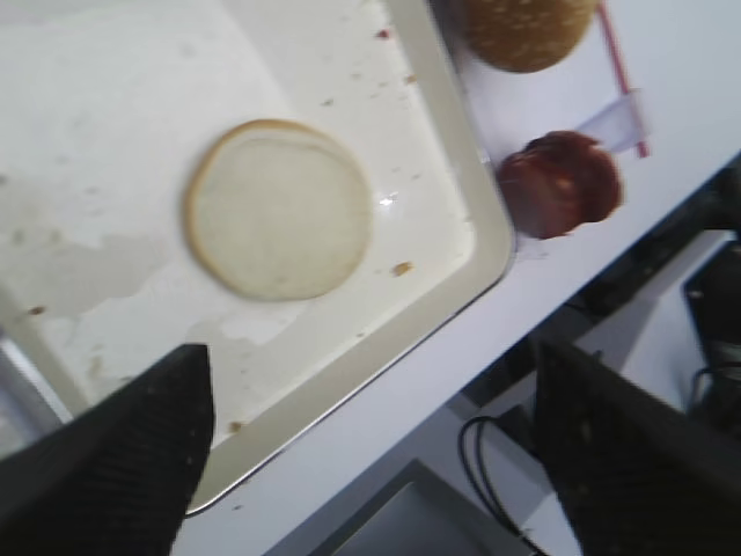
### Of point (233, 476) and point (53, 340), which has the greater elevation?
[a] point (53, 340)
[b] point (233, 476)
[b]

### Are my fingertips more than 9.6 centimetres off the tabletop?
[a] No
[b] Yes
[b]

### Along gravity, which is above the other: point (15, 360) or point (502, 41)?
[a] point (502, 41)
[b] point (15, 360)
[a]

